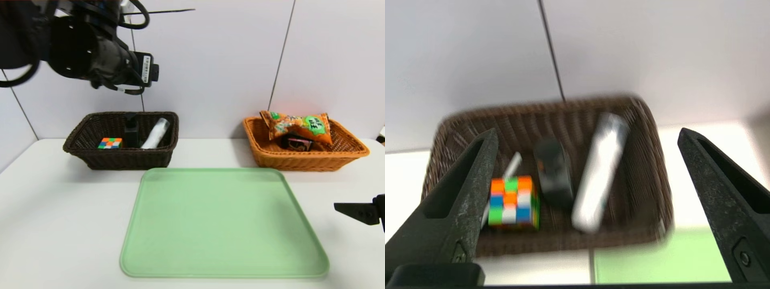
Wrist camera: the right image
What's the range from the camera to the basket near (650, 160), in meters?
0.315 m
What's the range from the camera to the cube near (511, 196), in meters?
0.341 m
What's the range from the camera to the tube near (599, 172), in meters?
0.387 m
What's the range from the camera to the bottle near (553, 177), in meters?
0.304 m
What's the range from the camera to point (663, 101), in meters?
0.393 m
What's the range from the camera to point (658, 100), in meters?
0.389 m
